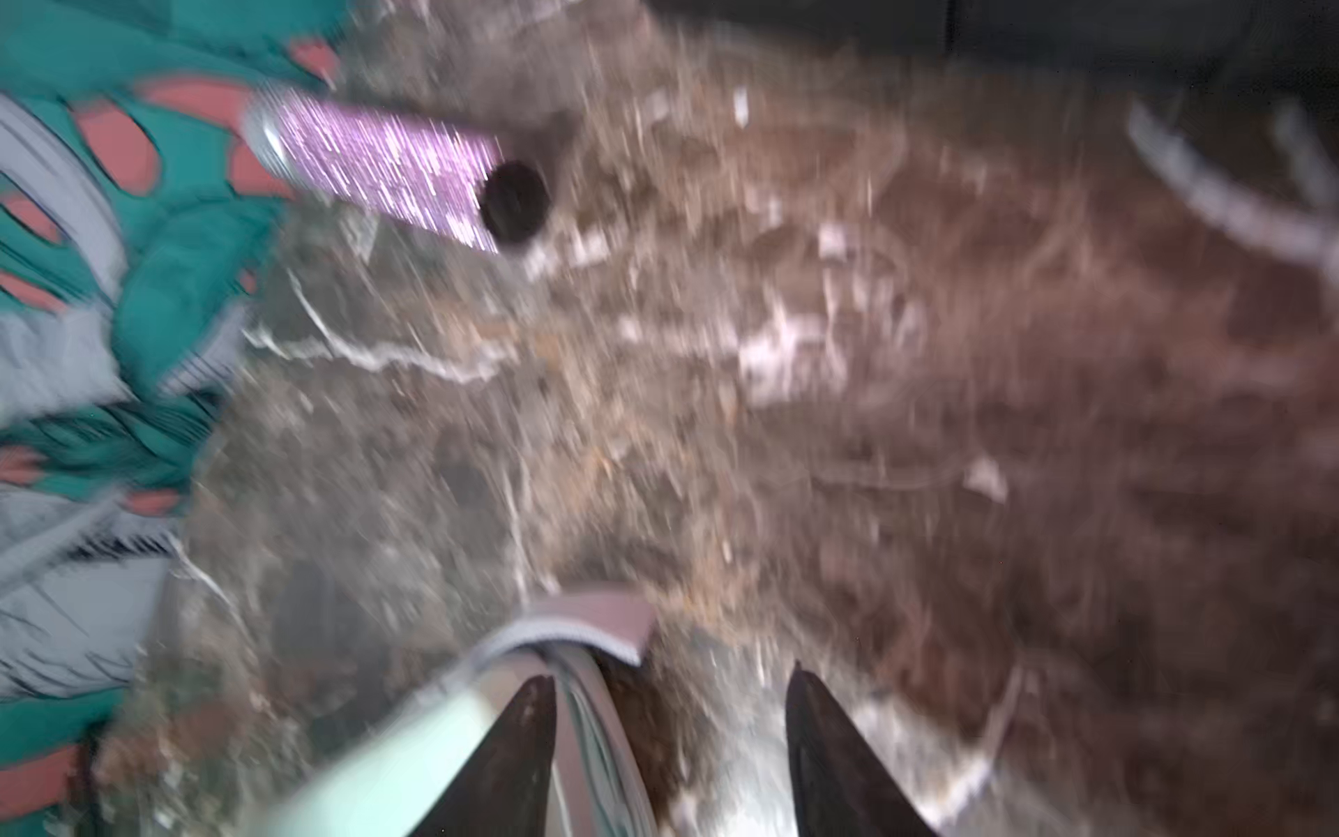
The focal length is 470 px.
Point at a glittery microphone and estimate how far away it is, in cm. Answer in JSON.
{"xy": [434, 172], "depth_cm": 19.2}
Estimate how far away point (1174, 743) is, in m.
0.094
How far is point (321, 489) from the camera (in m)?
0.265
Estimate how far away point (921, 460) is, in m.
0.123
